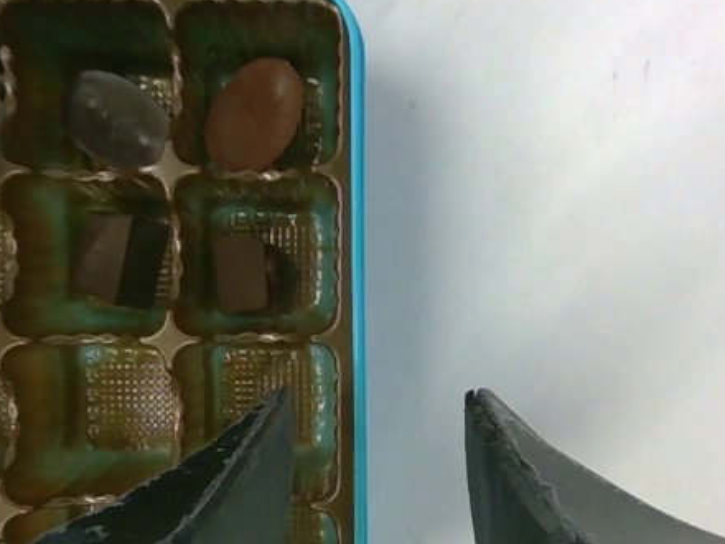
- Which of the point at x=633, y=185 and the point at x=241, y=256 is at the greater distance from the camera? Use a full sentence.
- Comparing the point at x=241, y=256 and the point at x=633, y=185, the more distant object is the point at x=633, y=185.
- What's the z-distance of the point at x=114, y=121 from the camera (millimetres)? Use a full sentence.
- The estimated depth of the point at x=114, y=121 from the camera is 194 millimeters.
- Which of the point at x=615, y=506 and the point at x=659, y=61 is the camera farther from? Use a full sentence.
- Of the point at x=615, y=506 and the point at x=659, y=61, the one farther from the camera is the point at x=659, y=61.
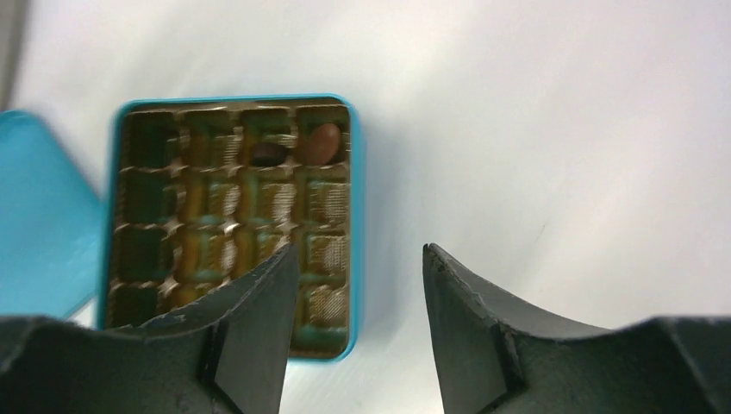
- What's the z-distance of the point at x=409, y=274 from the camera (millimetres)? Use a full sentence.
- The estimated depth of the point at x=409, y=274 from the camera is 297 millimeters.
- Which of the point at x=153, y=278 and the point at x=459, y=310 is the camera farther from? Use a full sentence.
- Of the point at x=153, y=278 and the point at x=459, y=310, the one farther from the camera is the point at x=153, y=278.
